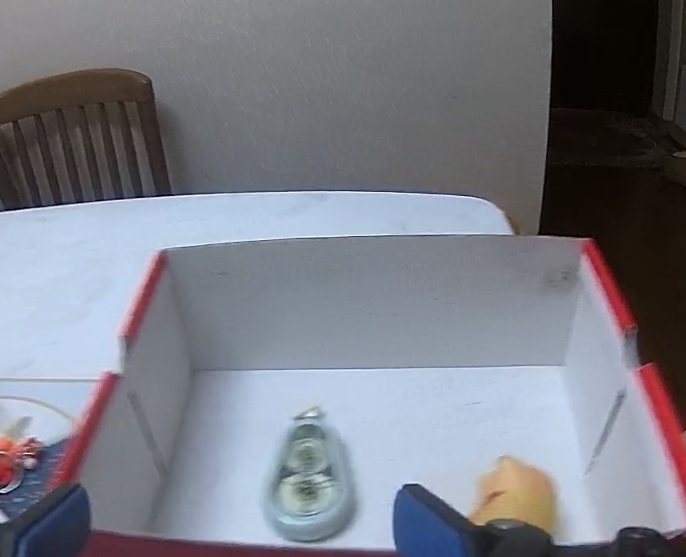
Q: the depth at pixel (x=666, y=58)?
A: ~251.7cm
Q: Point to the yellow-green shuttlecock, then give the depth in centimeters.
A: Not in the image
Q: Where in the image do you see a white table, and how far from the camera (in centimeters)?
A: (x=11, y=275), 55.7cm
